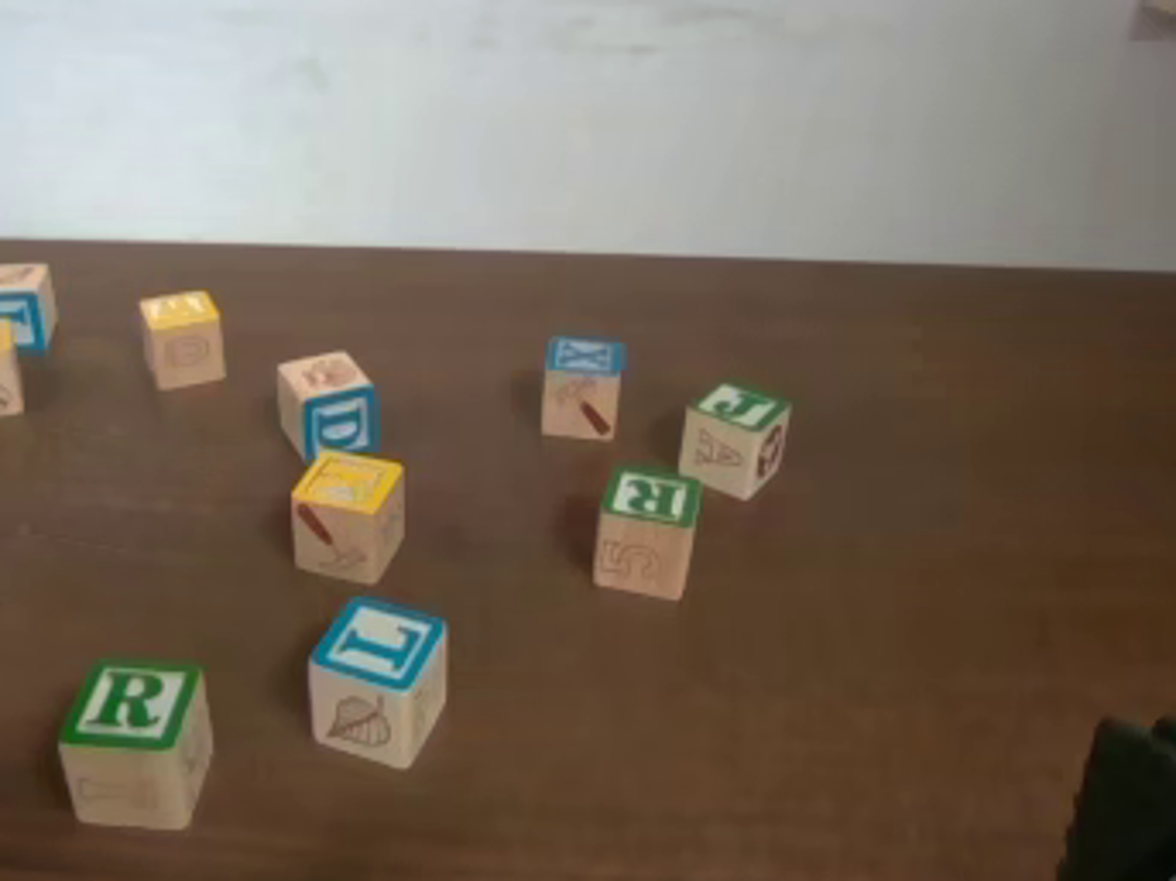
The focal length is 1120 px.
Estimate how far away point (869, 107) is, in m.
0.613
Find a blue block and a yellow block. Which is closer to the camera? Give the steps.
Blue block: at (382, 677), depth ≈ 30.6 cm
Yellow block: at (348, 512), depth ≈ 37.8 cm
Depths: 30.6 < 37.8
Closer: blue block
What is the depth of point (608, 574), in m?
0.389
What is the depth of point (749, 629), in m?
0.372
